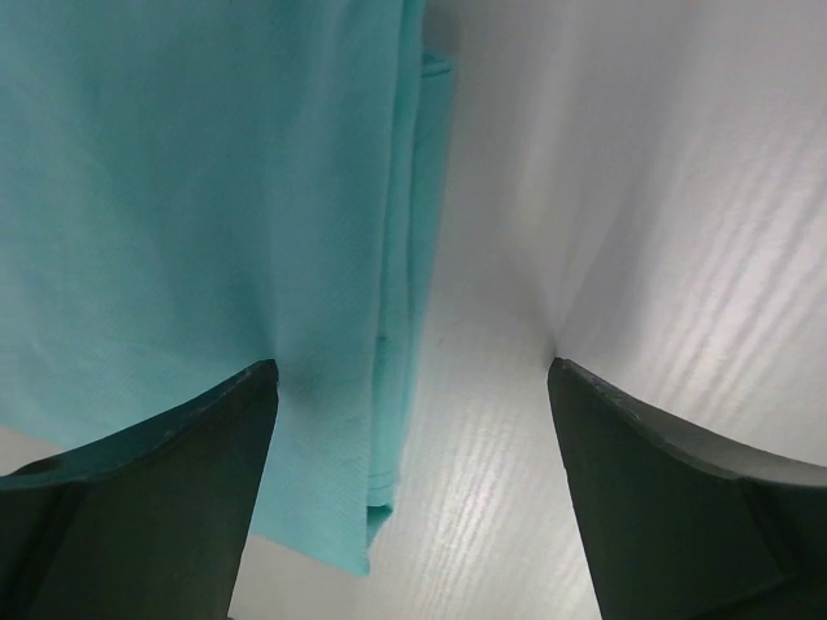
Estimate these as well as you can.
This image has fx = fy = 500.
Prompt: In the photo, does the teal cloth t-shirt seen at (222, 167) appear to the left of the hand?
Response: Yep.

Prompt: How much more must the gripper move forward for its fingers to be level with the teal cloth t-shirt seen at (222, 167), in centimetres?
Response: Approx. 4.2 cm.

